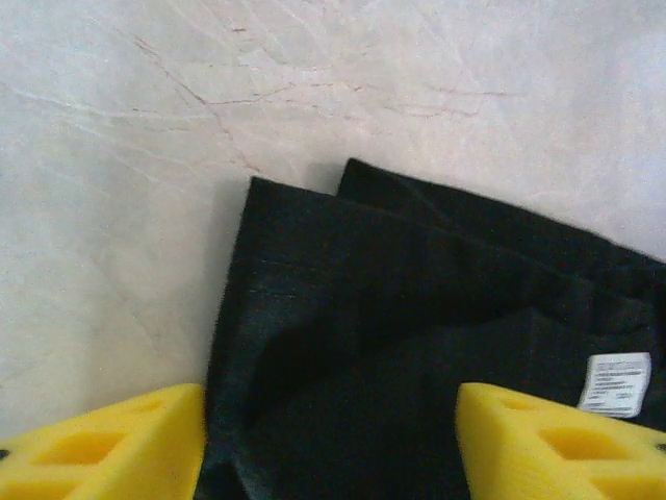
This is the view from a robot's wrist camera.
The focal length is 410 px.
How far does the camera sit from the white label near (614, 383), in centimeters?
18.9 cm
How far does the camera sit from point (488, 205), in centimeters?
13.5 cm
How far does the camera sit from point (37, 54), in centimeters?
7.1 cm
